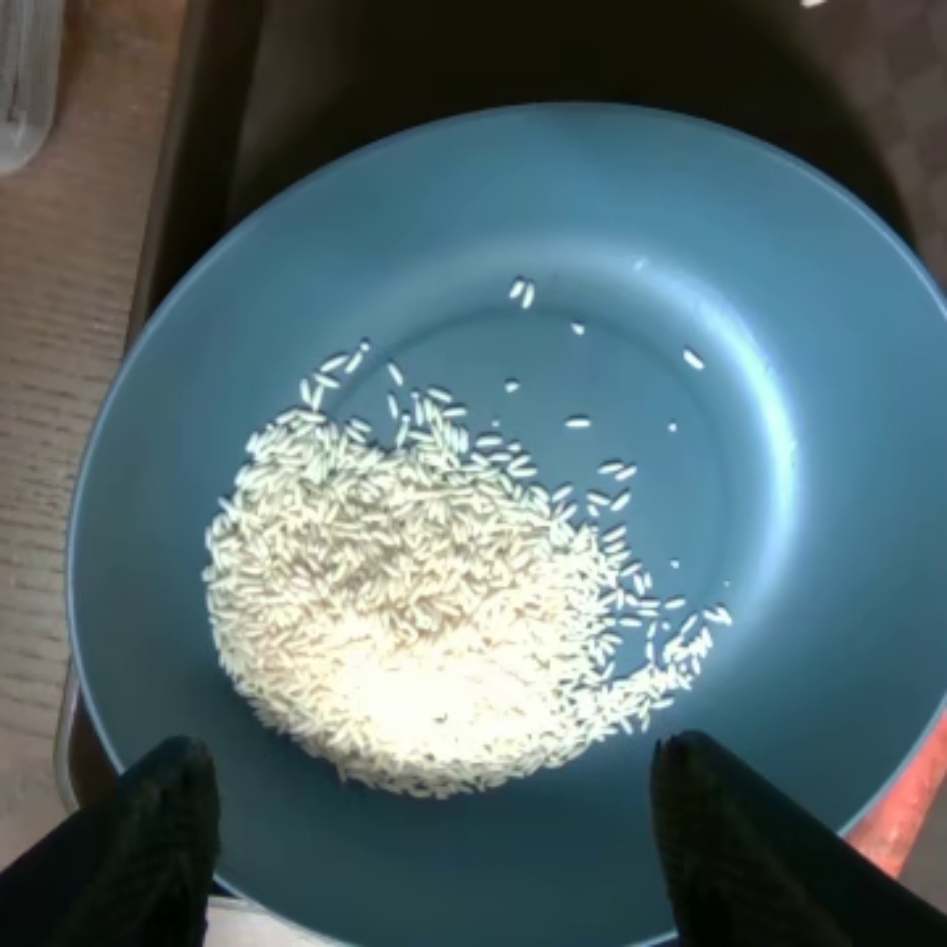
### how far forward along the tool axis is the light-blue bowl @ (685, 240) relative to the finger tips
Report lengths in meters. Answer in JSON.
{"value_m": 0.13}

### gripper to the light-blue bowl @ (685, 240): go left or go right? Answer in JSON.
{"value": "right"}

